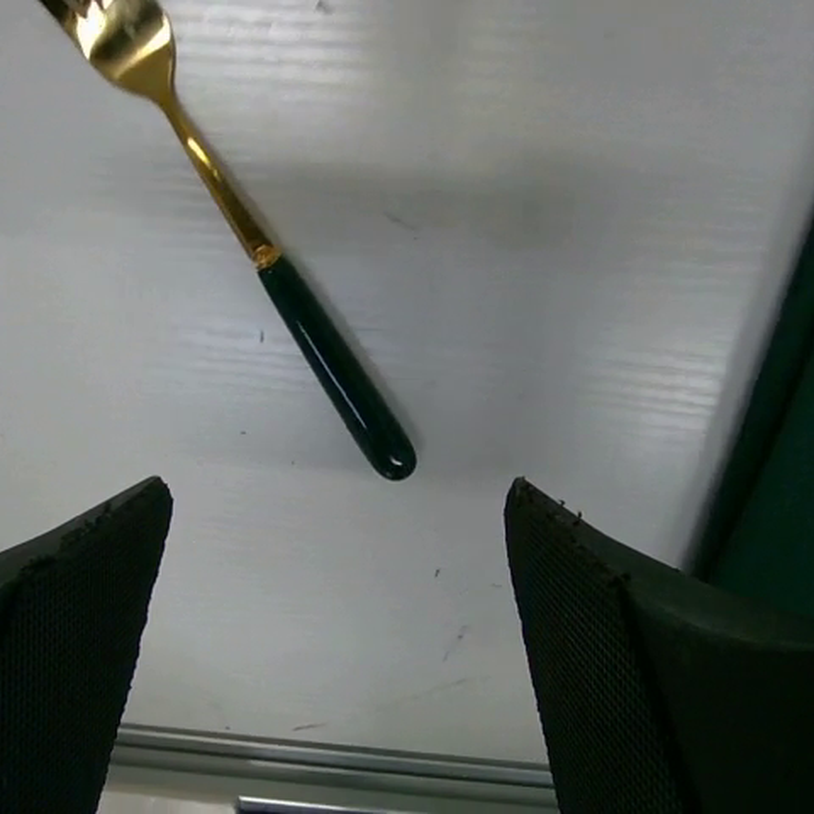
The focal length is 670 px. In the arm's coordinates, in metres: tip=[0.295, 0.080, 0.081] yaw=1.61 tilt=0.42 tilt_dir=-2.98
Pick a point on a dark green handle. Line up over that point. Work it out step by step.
Dark green handle: at (350, 389)
Where the gripper would land: (352, 372)
Error right in the image ≈ -0.001 m
Error up in the image ≈ -0.005 m
Image right, in the arm's axes = (cos(yaw), sin(yaw)) = (cos(1.61), sin(1.61)) = (-0.039, 0.999)
Image up, in the arm's axes = (-sin(yaw), cos(yaw)) = (-0.999, -0.039)
Move = error right × image right + error up × image up = -0.001 × (-0.039, 0.999) + (-0.005) × (-0.999, -0.039) = (0.005, -0.001) m
Target = tip + move = (0.295, 0.080) + (0.005, -0.001) = (0.300, 0.079) m
Length of the move = √(0.005² + (-0.001)²) = 0.005 m
Lined up already (within 0.02 m)? 0.005 < 0.02, so yes
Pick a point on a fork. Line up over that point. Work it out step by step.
Fork: at (124, 34)
Where the gripper would land: (352, 372)
Error right in the image ≈ -0.057 m
Error up in the image ≈ 0.092 m
Image right, in the arm's axes = (cos(yaw), sin(yaw)) = (cos(1.61), sin(1.61)) = (-0.039, 0.999)
Image up, in the arm's axes = (-sin(yaw), cos(yaw)) = (-0.999, -0.039)
Move = error right × image right + error up × image up = -0.057 × (-0.039, 0.999) + 0.092 × (-0.999, -0.039) = (-0.090, -0.061) m
Target = tip + move = (0.295, 0.080) + (-0.090, -0.061) = (0.205, 0.019) m
Length of the move = √((-0.090)² + (-0.061)²) = 0.109 m
Lined up already (within 0.02 m)? 0.109 ≥ 0.02, so no
